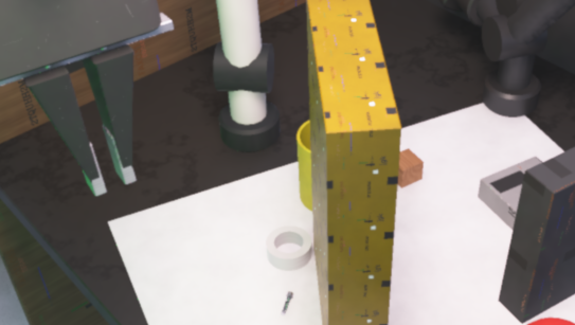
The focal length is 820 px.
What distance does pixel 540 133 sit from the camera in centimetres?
103.0

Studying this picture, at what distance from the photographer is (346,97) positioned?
22.91 inches

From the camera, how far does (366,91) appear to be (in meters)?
0.587

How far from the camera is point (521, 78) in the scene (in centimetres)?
103.2

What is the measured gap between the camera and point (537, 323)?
28.47 inches

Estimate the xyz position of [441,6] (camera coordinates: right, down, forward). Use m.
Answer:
(0.247, -0.250, 1.321)

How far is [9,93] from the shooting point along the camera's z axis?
1.035 m

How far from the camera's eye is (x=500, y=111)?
1.053 m

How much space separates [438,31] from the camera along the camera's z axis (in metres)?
1.223

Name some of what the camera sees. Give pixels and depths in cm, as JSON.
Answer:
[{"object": "box", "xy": [560, 227], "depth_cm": 72.9}, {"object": "cube", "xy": [409, 168], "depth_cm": 94.7}]

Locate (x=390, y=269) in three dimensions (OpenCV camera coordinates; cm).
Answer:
(8.2, 8.5, 64.8)
